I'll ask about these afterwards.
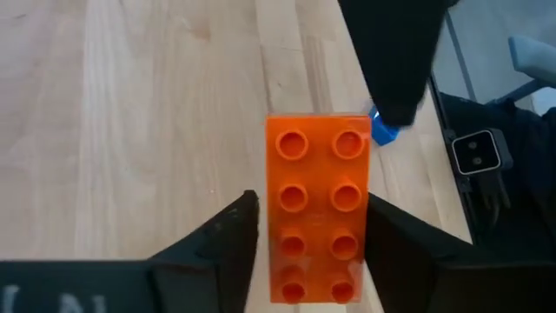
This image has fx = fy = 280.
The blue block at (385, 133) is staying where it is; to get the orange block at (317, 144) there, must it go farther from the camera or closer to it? farther
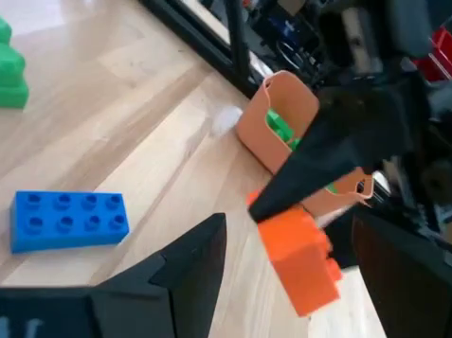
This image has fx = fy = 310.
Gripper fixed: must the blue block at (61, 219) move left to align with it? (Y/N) N.
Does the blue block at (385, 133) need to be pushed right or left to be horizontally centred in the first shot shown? left
